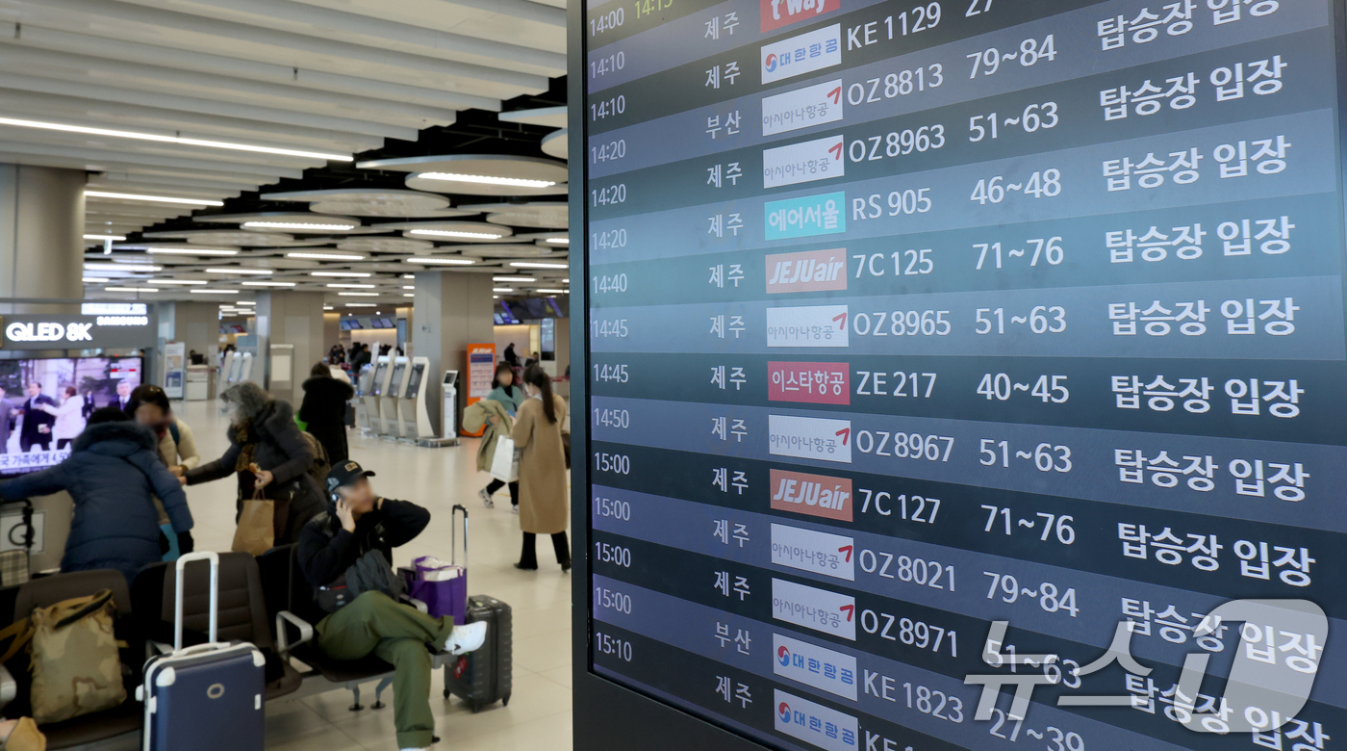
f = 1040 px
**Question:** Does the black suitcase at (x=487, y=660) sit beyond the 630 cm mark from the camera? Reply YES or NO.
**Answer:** NO

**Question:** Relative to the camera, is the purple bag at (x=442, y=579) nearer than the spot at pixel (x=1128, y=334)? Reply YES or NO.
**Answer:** NO

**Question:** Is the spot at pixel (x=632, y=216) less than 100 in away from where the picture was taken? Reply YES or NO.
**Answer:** YES

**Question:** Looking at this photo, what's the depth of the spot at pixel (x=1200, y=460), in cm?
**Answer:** Roughly 162.1 cm.

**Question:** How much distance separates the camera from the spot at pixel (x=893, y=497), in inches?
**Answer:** Around 72.5 in.

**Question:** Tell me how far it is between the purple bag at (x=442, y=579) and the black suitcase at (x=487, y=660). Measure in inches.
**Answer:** About 16.2 in apart.

